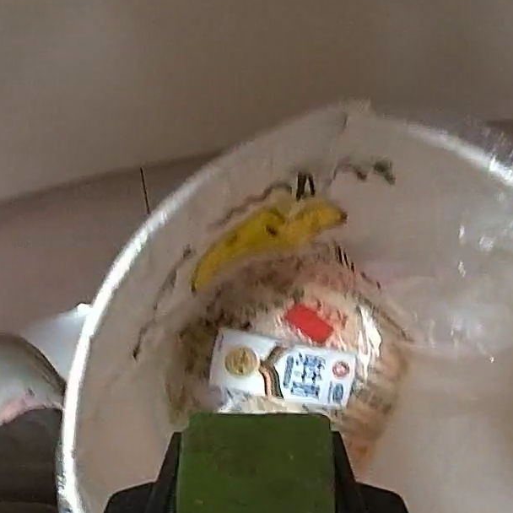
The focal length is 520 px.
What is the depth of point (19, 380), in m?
0.397
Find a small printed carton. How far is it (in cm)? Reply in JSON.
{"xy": [285, 375], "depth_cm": 44.7}
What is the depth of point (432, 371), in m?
0.393
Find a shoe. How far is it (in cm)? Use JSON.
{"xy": [11, 375], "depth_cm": 39.9}
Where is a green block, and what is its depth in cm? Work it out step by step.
Location: (253, 493)
Edges: (175, 495), (334, 496)
Apparent size = √((334 − 175)² + (496 − 495)²) = 159 px
Actual size ≈ 2.8 cm
Distance = focal length × actual size ÷ apparent size = 520 × 2.8 ÷ 159 = 9.2 cm
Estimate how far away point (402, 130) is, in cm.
18.6
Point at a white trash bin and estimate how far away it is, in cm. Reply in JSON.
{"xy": [475, 497], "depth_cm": 28.9}
